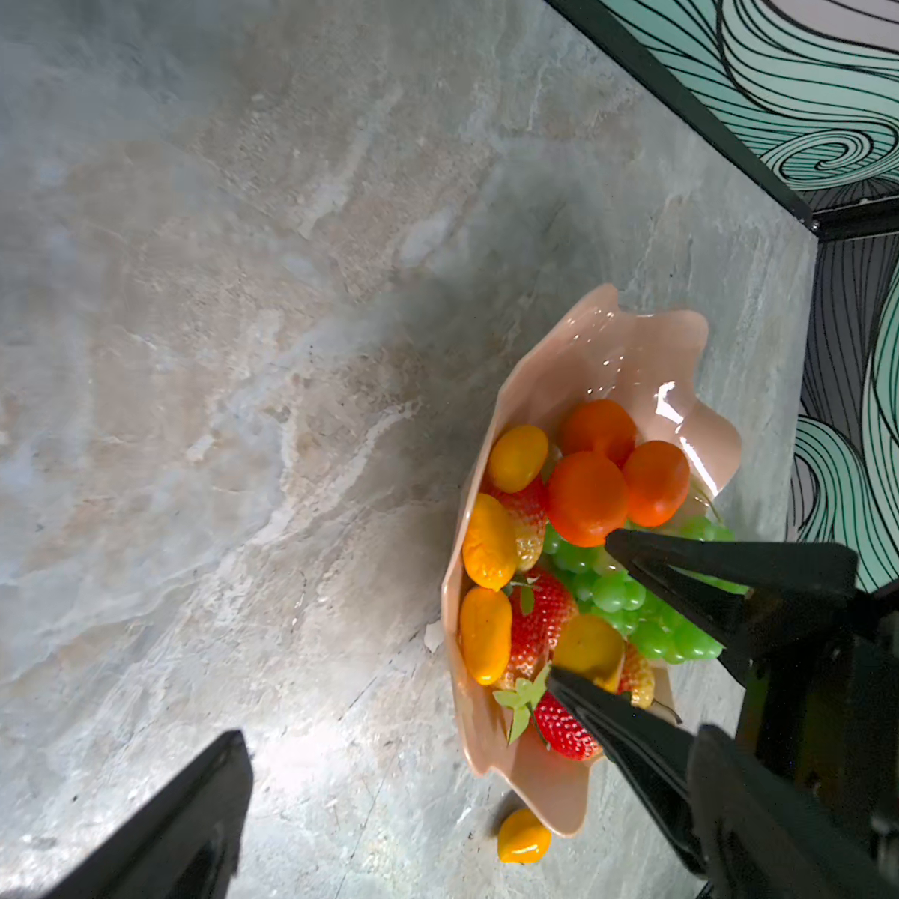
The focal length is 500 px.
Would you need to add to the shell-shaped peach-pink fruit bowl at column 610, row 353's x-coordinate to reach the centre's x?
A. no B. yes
A
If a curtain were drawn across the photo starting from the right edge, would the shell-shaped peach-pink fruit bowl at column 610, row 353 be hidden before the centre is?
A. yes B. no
A
